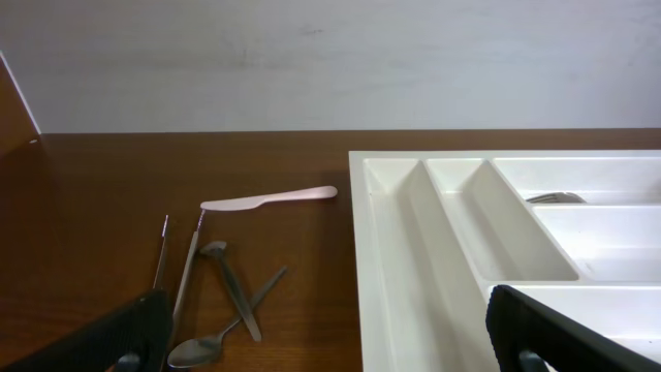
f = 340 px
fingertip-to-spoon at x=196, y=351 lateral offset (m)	left by 0.11
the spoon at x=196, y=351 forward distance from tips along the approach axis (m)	0.11
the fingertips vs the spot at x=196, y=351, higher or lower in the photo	higher
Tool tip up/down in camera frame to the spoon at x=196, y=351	down
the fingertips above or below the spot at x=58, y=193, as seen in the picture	below
